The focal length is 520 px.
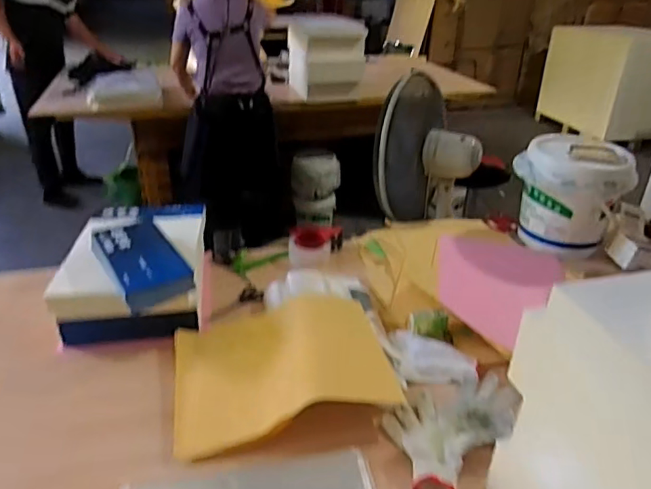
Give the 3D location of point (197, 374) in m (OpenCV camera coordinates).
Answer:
(-0.220, 0.224, 0.903)

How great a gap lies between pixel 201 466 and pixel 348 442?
225 millimetres

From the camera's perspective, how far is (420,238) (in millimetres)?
1319

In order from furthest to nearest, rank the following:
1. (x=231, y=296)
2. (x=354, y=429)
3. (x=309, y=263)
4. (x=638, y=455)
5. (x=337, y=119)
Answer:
(x=337, y=119)
(x=309, y=263)
(x=231, y=296)
(x=354, y=429)
(x=638, y=455)

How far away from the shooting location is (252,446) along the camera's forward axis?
78.4cm

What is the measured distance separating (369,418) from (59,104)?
2.087 metres

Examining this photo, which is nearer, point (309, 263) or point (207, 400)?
point (207, 400)

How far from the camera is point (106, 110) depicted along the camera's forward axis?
2.321m

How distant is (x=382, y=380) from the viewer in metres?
0.871

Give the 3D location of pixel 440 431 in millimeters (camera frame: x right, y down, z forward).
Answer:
(180, 292, 816)

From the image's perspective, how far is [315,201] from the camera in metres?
2.760

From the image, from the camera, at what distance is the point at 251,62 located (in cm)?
223.5

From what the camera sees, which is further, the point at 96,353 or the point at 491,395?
the point at 96,353

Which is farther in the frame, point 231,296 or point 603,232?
point 603,232

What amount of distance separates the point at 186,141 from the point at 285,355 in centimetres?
169.7

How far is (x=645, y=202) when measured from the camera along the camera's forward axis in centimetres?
156.5

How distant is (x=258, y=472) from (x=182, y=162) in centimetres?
184.5

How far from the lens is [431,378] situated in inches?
37.26

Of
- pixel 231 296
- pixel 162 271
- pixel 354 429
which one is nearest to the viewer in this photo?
pixel 354 429

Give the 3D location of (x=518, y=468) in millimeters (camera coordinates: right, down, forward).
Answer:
(246, 285, 663)

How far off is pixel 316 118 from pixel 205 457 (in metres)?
2.058

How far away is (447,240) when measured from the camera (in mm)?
1321

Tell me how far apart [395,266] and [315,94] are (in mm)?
1598
